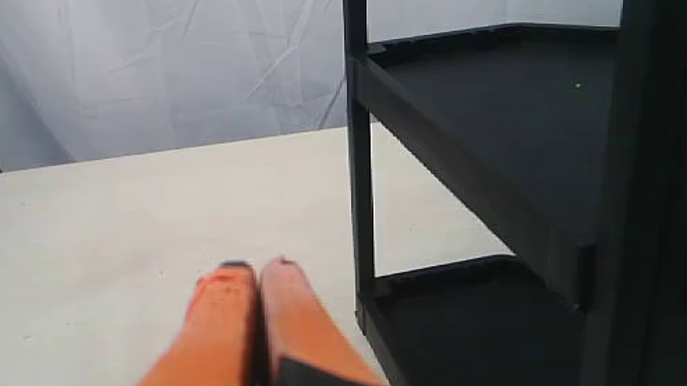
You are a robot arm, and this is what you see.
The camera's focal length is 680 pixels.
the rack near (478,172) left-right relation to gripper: Right
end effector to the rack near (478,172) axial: 11 centimetres
